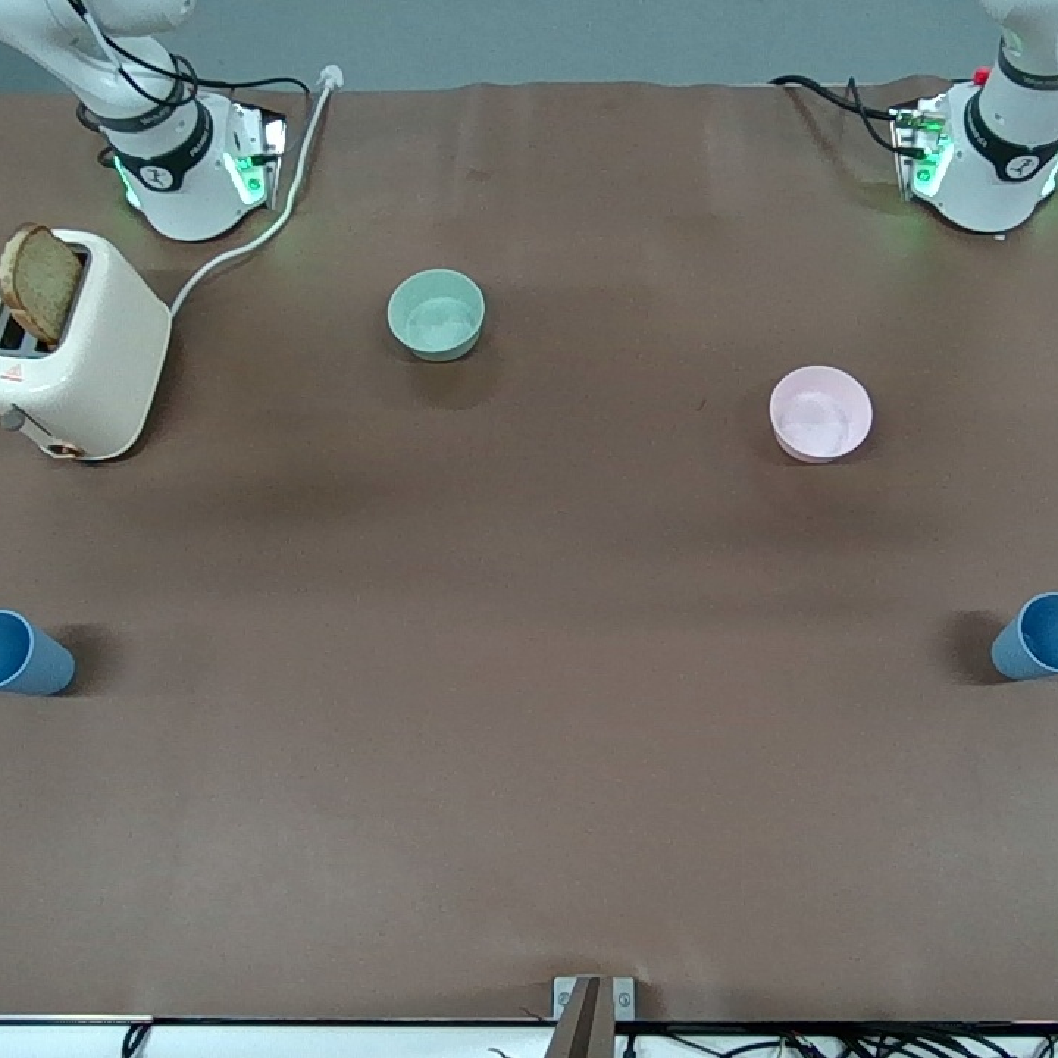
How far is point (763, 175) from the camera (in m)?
1.320
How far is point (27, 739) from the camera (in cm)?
107.0
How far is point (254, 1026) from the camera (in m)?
0.969
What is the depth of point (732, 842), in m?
1.015
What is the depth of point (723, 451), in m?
1.177
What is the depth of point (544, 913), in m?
0.993
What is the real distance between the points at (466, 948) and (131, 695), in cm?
46.6
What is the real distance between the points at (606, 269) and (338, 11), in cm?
177.6
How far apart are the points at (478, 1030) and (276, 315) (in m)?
0.881
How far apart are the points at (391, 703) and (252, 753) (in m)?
0.159
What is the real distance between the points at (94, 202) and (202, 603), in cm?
60.8
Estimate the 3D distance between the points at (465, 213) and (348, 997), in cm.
95.0
